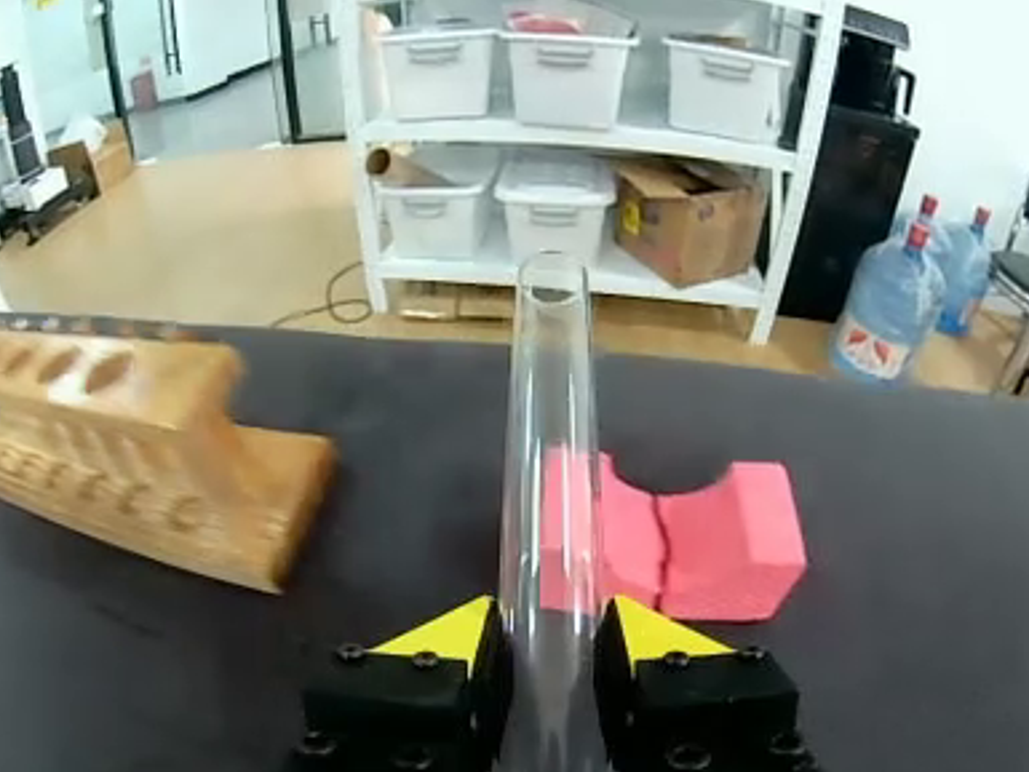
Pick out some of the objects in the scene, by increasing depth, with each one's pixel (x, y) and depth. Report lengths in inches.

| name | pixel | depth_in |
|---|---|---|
| pink foam block | [736, 551] | 6.4 |
| pink foam block | [632, 559] | 6.6 |
| white plastic bin | [567, 81] | 44.2 |
| white plastic bin | [431, 73] | 45.1 |
| white plastic bin | [717, 89] | 45.2 |
| white metal shelf | [642, 129] | 48.2 |
| blue object | [896, 295] | 50.0 |
| cardboard box | [690, 223] | 53.1 |
| white plastic bin | [557, 201] | 53.9 |
| white plastic bin | [426, 220] | 56.8 |
| blue object | [963, 260] | 59.0 |
| white metal shelf | [616, 271] | 60.1 |

